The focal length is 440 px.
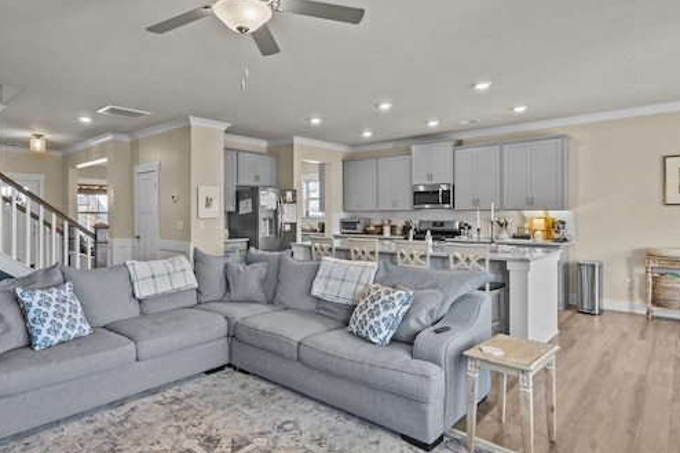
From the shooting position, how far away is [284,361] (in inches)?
125

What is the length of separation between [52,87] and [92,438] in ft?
12.0

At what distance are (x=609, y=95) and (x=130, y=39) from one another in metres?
5.10

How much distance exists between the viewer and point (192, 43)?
11.0 feet

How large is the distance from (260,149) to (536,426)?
6.25m

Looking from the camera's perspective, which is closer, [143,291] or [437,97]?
[143,291]

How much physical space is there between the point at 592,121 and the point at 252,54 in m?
4.89

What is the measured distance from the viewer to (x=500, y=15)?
302 cm

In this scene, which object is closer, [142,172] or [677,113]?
[677,113]

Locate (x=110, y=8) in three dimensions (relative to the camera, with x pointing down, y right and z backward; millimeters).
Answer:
(-1443, -1523, -2739)

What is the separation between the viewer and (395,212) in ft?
27.3

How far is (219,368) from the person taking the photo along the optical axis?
11.8 feet

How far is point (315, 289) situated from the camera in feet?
12.1

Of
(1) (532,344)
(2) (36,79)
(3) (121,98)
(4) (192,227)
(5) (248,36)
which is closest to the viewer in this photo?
(1) (532,344)

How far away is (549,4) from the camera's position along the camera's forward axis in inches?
113

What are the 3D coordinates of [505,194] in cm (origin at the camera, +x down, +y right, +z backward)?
(-48, 246, -678)

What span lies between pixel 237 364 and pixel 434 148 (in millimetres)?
5257

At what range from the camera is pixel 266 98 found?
5035 millimetres

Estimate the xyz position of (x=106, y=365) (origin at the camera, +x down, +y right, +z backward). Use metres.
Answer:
(0.92, -1.54, -2.79)

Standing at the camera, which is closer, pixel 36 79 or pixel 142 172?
pixel 36 79

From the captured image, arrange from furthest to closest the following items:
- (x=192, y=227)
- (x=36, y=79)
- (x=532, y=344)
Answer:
1. (x=192, y=227)
2. (x=36, y=79)
3. (x=532, y=344)

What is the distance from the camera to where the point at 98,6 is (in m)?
2.70

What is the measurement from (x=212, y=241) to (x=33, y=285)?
10.6 ft
